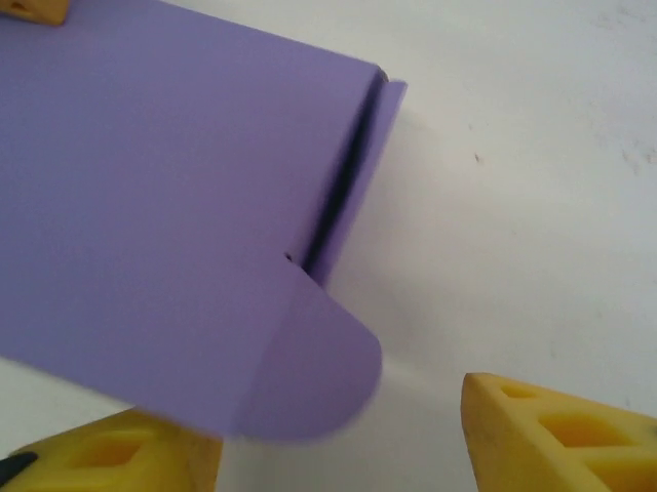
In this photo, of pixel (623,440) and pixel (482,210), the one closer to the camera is pixel (623,440).
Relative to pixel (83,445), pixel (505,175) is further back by 12.7 centimeters.
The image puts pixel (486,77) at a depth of 22.8 centimeters.
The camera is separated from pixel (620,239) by 18.5 centimeters.
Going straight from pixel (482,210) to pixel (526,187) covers 2.9 centimeters.
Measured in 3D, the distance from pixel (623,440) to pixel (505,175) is 15.3 centimeters.
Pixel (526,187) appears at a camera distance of 19.3 centimeters.
